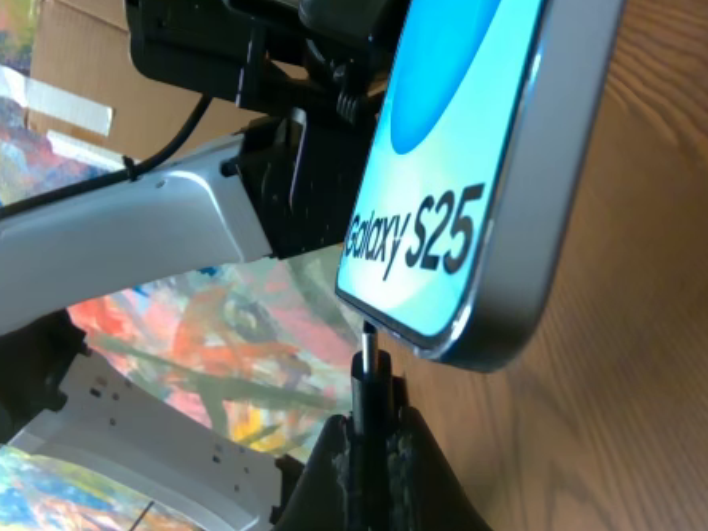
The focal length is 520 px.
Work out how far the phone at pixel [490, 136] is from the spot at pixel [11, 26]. Estimated: 92.1 cm.
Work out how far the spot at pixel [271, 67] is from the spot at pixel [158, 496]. Estimated: 30.5 cm.
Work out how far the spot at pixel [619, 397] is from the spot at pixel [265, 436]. Estimated: 105.4 cm.
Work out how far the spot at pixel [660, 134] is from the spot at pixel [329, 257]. Estimated: 68.0 cm.
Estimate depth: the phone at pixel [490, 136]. 5.0 cm from the camera.
